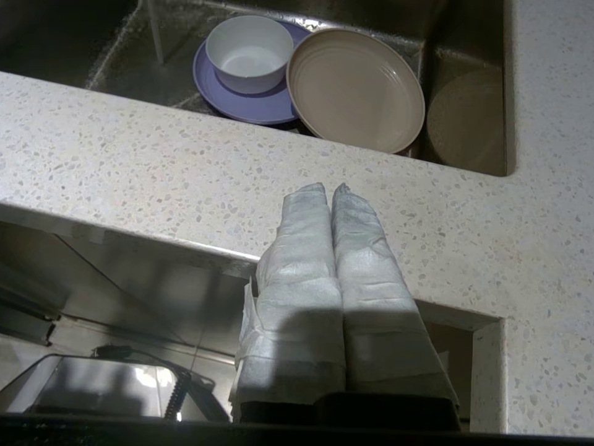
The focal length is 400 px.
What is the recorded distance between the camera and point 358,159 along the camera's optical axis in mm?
249

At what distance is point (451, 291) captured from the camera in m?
0.23

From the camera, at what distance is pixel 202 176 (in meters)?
0.25

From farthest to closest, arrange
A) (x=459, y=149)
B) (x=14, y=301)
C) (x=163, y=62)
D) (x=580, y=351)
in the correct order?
(x=14, y=301) → (x=163, y=62) → (x=459, y=149) → (x=580, y=351)

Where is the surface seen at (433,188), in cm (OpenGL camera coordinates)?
(8.7, 2.2, -25.9)

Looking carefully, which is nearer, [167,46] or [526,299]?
[526,299]

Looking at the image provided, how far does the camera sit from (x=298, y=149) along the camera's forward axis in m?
0.25

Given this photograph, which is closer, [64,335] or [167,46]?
[167,46]

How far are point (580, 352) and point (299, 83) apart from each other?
0.41 metres

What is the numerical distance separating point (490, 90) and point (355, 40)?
0.26m

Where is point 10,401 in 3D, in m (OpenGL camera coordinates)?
(-0.512, -0.318, -0.695)

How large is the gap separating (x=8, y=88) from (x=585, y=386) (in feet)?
1.33

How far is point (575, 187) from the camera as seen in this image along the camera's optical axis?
0.27 meters

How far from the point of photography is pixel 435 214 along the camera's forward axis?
0.827ft

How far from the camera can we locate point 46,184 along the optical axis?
0.24m

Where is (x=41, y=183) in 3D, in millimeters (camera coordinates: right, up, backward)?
(-159, 25, -243)

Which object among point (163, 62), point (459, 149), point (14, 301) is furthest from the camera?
point (14, 301)

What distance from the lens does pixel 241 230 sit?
23.7 centimetres

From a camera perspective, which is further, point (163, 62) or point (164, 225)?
point (163, 62)

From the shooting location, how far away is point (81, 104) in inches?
10.65

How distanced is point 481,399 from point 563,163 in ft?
0.54

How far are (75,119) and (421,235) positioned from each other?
0.783ft

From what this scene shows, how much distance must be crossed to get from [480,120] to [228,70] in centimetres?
34.7
